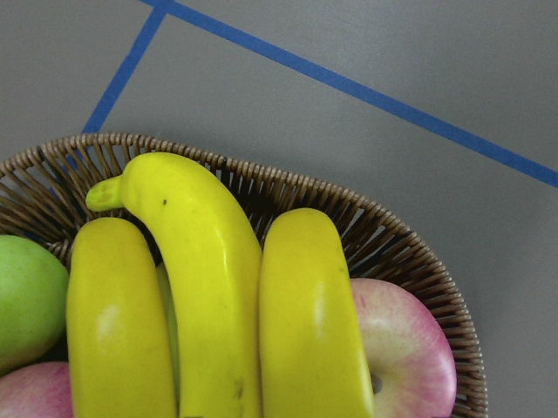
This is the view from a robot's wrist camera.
i need the depth for the spot at pixel <309, 219>
Answer in mm. Answer: about 174 millimetres
Using depth, how far is the spot at pixel <459, 40> from the spot at pixel <377, 341> in mm? Answer: about 215 millimetres
Say the depth of the spot at pixel <459, 40>. Answer in mm. Answer: about 273 millimetres
The spot at pixel <211, 150> is how far from the spot at pixel <366, 191> in mm? Answer: about 105 millimetres
What distance separates the spot at pixel <377, 341> from the camera in mm? Answer: about 170 millimetres
Between the spot at pixel <380, 23> and the spot at pixel <309, 219>, what's the distance in mm? Answer: about 175 millimetres
